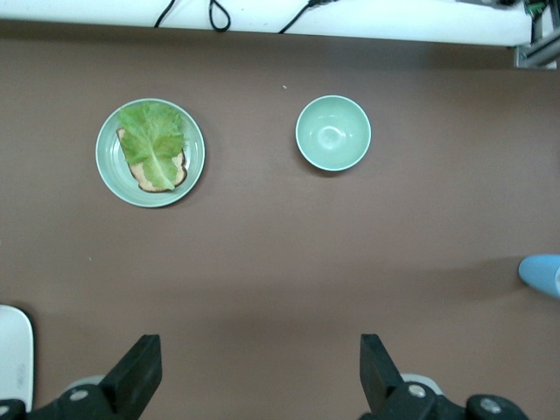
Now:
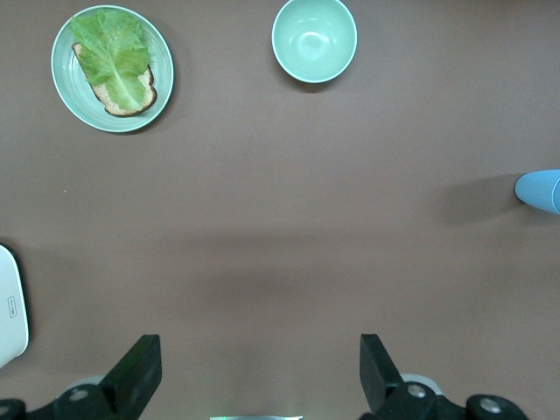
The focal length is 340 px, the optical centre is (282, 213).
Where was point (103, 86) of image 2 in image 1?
[140, 165]
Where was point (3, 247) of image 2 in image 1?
[21, 312]
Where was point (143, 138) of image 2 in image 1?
[170, 212]
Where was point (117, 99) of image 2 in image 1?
[152, 178]
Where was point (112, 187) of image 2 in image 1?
[136, 257]
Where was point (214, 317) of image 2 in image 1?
[225, 391]
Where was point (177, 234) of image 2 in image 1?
[194, 304]
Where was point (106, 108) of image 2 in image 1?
[139, 184]
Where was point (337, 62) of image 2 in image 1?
[352, 153]
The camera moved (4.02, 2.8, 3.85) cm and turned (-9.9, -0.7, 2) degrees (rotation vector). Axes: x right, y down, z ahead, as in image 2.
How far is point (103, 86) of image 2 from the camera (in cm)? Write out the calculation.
Same point in image 1: (140, 165)
Lens distortion: small
With the camera's turn undone = (140, 165) rotated by (9.9, 0.7, -2) degrees = (137, 109)
Disparity in x = 137 - 103 = 34 px
Pixels from centre = 137 - 282 = -145 px
Depth = (focal length * move right - pixels from centre * move ahead) / disparity = (340 * 4.02 - (-145) * 3.85) / 34 = (1366.8 - (-558.25)) / 34 = 1925.05 / 34 = 56.6 cm
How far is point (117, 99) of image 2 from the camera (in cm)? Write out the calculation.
Same point in image 1: (152, 178)
Lens distortion: small
With the camera's turn undone = (152, 178) rotated by (9.9, 0.7, -2) degrees = (150, 122)
Disparity in x = 150 - 117 = 33 px
Pixels from centre = 150 - 282 = -132 px
Depth = (focal length * move right - pixels from centre * move ahead) / disparity = (340 * 4.02 - (-132) * 3.85) / 33 = (1366.8 - (-508.2)) / 33 = 1875 / 33 = 56.8 cm
